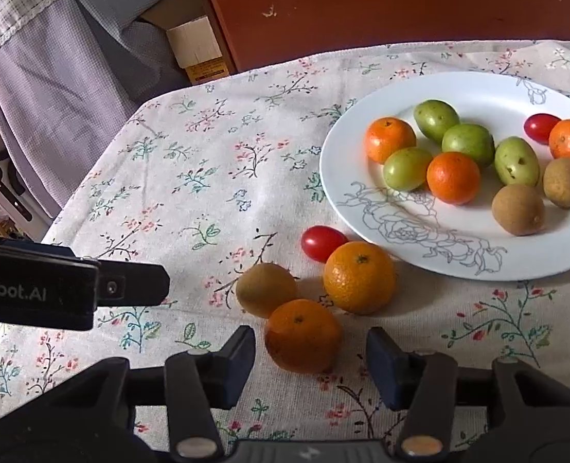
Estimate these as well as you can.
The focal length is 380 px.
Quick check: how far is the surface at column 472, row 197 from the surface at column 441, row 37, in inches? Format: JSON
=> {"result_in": 9.1}
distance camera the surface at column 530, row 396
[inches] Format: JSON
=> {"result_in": 2.6}
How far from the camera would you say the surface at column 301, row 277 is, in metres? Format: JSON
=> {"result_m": 0.203}
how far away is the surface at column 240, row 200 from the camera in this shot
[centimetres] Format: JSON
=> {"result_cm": 26.3}
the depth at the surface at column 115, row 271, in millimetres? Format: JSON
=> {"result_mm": 145}
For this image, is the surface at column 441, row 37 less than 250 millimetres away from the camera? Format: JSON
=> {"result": false}
